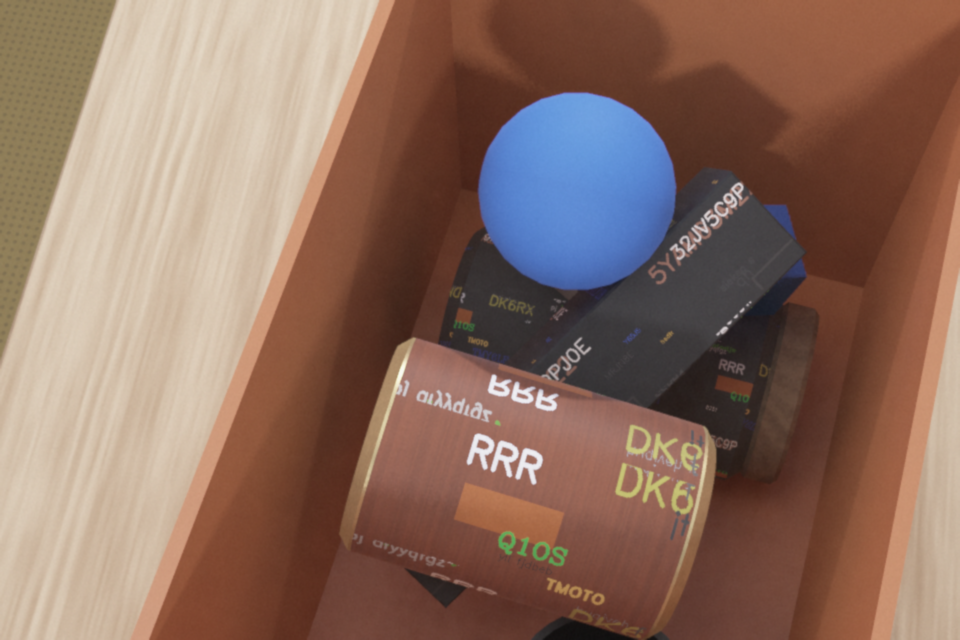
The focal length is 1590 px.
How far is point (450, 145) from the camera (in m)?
0.69
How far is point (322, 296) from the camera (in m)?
0.53
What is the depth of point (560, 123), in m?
0.52
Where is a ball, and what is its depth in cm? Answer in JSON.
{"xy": [577, 191], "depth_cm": 50.8}
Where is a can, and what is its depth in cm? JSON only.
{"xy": [530, 490], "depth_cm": 49.5}
